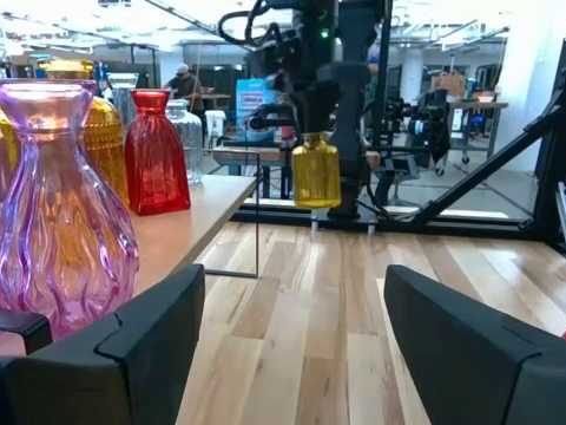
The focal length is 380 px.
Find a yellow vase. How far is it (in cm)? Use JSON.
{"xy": [314, 155], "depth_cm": 48.7}
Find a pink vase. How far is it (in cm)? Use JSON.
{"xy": [63, 246], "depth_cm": 15.2}
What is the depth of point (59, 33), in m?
4.83
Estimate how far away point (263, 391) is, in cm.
34.2
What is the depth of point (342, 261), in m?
0.61
